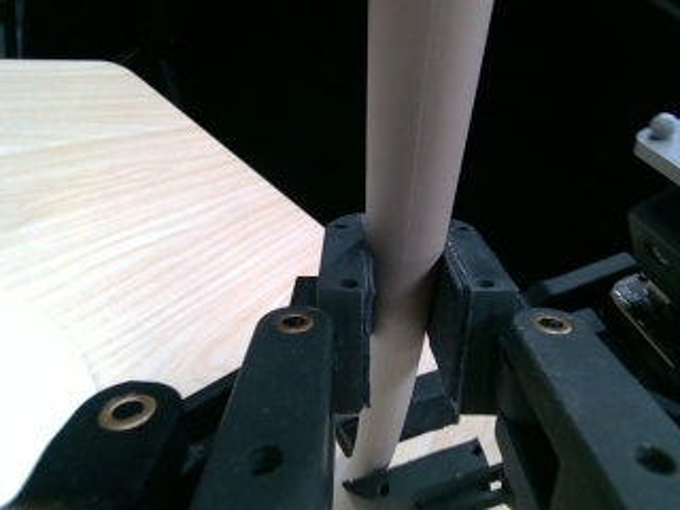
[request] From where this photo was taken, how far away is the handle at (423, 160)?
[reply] The handle at (423, 160) appears at a camera distance of 7.7 cm.
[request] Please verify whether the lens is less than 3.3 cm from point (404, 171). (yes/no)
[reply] No.
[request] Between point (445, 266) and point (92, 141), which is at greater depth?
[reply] In this photo, of point (445, 266) and point (92, 141), the more distant one is point (92, 141).
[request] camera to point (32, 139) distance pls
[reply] In this image, the depth of point (32, 139) is roughly 37.7 cm.
